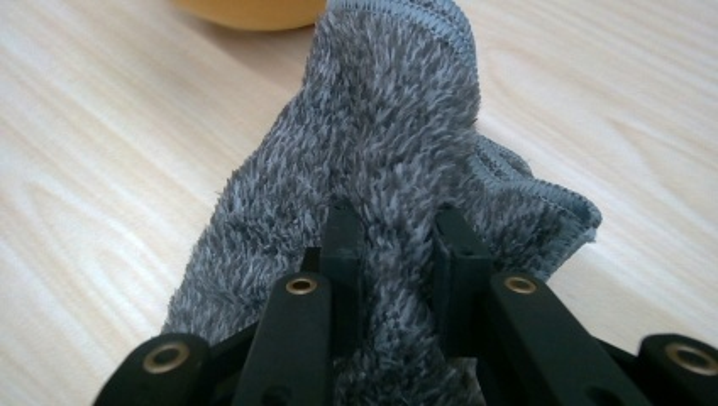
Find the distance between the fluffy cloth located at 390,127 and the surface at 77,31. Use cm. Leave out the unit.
20.3
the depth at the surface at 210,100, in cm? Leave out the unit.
18.5
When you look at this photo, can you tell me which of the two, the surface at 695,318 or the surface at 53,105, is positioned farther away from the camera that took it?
surface at 53,105
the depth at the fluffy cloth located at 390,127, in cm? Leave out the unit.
9.8
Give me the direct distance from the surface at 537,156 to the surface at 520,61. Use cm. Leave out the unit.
5.4
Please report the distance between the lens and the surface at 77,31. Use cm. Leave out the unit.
19.8
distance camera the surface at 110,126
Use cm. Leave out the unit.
17.9
